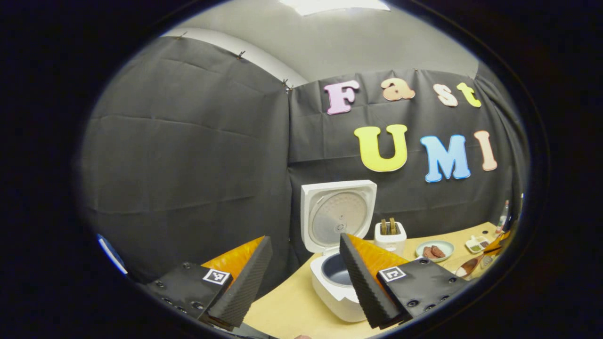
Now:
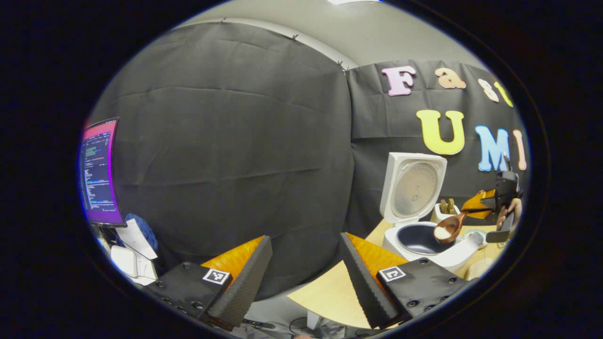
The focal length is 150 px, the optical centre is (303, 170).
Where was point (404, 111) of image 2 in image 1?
[342, 130]
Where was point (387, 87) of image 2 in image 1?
[327, 106]
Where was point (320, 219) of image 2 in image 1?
hidden
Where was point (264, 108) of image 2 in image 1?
[192, 137]
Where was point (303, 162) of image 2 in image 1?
[233, 191]
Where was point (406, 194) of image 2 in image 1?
[328, 225]
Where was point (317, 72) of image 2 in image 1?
[255, 94]
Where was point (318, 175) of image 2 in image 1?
[251, 202]
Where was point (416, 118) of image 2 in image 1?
[354, 136]
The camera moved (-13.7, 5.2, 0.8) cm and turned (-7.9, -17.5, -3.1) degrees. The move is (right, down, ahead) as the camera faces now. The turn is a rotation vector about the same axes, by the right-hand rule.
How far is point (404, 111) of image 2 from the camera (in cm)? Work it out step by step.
Same point in image 1: (342, 130)
Lens distortion: too large to triangulate
Depth by eye ≈ 81.0 cm
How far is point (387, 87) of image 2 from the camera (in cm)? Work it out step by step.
Same point in image 1: (327, 106)
Lens distortion: too large to triangulate
Depth by eye ≈ 88.6 cm
